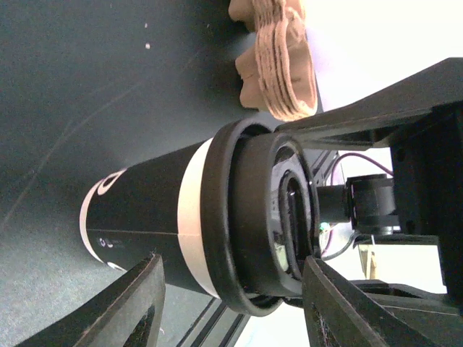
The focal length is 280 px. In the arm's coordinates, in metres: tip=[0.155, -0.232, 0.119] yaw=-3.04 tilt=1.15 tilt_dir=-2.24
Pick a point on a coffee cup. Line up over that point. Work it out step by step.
Coffee cup: at (137, 209)
Going straight down, the gripper lands at: (225, 273)
Gap right in the image ≈ -0.005 m
Gap up in the image ≈ 0.025 m
Image right, in the arm's axes = (cos(yaw), sin(yaw)) = (cos(-3.04), sin(-3.04)) = (-0.995, -0.101)
Image up, in the arm's axes = (-sin(yaw), cos(yaw)) = (0.101, -0.995)
Move = gap right * image right + gap up * image up = -0.005 * (-0.995, -0.101) + 0.025 * (0.101, -0.995) = (0.008, -0.024) m
Goal = tip + move = (0.155, -0.232) + (0.008, -0.024) = (0.163, -0.256) m
Distance to move = sqrt(0.008^2 + (-0.024)^2) = 0.025 m
Lined up to begin with (within 0.02 m)? 0.025 >= 0.02, so no
